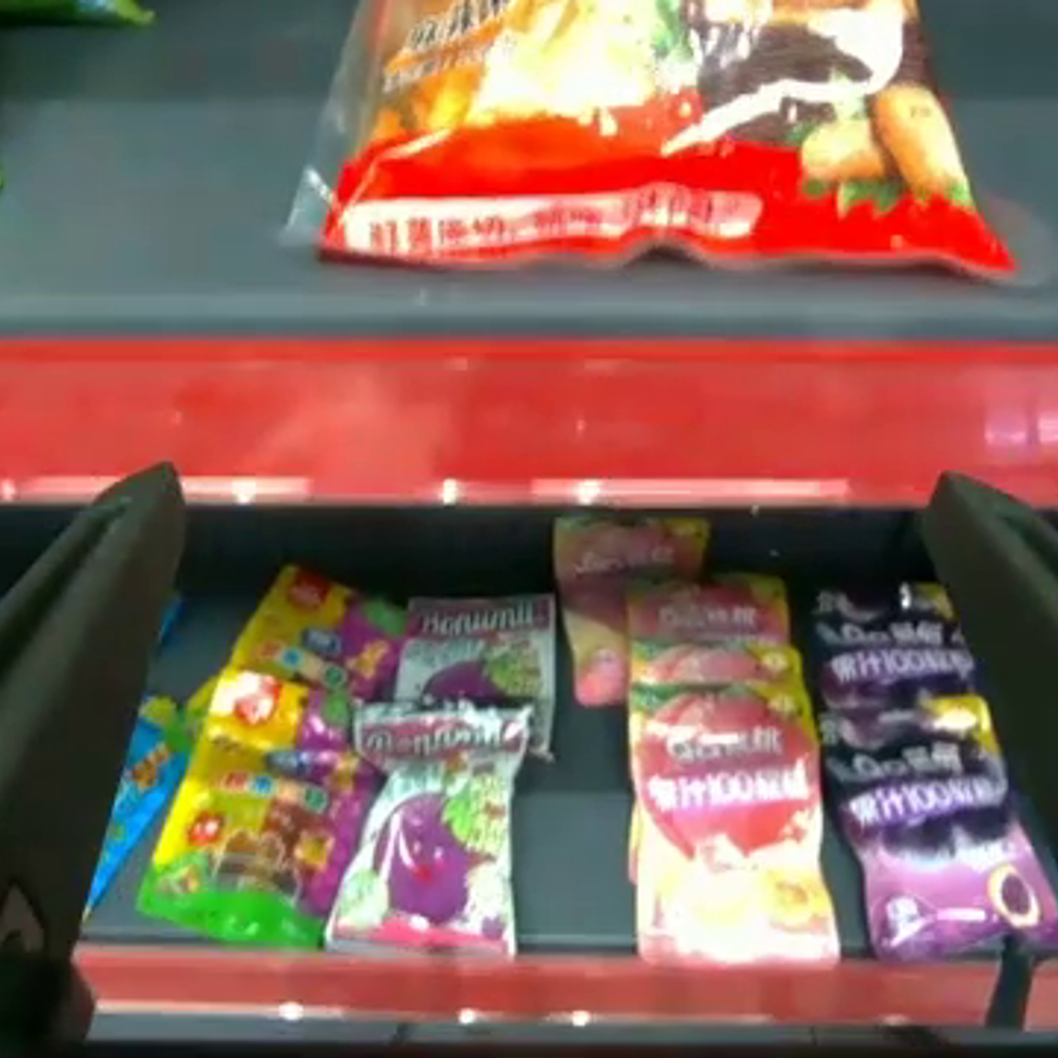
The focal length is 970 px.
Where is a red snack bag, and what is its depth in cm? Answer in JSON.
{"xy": [668, 133], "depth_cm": 23.7}
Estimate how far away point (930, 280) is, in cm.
24.2
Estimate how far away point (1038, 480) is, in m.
0.235
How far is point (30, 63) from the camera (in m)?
0.359
